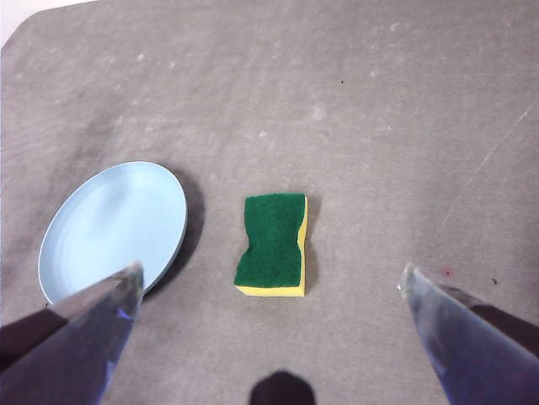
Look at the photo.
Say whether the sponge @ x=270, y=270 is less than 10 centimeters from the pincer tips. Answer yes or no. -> no
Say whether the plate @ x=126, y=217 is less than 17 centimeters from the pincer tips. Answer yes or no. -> no
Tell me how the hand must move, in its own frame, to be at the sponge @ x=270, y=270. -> 0.5 centimeters to the left, 12.0 centimeters down and 19.8 centimeters forward
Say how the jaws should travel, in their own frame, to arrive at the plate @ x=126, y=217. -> 19.2 centimeters to the left, 12.4 centimeters down and 33.5 centimeters forward
